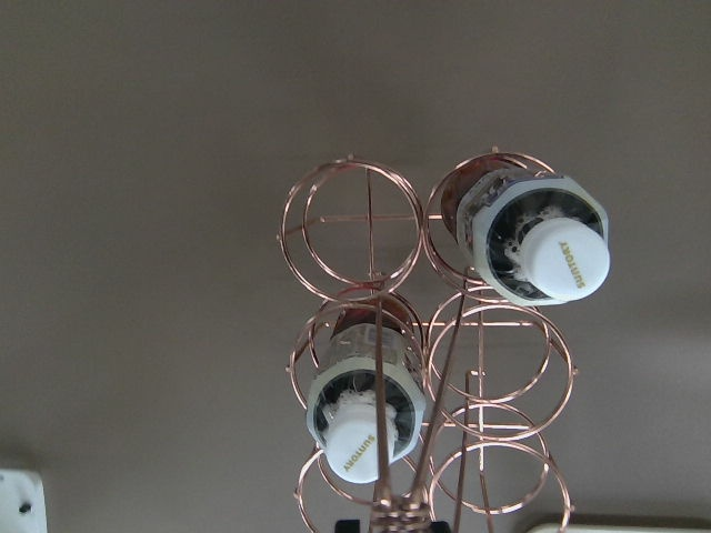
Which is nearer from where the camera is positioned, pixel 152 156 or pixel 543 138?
pixel 543 138

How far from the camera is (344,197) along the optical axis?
487mm

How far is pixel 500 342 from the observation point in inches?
19.42

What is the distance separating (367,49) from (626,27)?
0.222m

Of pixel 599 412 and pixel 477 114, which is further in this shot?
pixel 599 412

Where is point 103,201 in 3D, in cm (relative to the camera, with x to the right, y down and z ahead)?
(-25.5, -6.9, 52.2)

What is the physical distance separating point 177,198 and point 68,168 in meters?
0.116

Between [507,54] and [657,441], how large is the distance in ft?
1.303

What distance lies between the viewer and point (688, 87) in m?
0.442

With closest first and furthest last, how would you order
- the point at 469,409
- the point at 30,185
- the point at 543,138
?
the point at 543,138
the point at 469,409
the point at 30,185

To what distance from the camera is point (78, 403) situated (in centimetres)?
57.0

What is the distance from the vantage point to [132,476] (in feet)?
1.914

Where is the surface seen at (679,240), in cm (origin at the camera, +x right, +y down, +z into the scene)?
(29.4, -2.7, 46.9)

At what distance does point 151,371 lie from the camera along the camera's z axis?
55.5 cm

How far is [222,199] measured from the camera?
0.510 m

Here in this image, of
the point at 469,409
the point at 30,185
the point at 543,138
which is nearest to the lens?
the point at 543,138

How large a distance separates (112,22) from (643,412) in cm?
63.2

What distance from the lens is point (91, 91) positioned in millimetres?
500

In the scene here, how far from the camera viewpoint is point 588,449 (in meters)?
0.515

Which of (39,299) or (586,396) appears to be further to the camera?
(39,299)

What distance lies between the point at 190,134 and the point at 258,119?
69 millimetres

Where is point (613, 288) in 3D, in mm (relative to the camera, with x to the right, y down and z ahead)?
(240, 17, 482)

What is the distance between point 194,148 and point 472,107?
0.265m
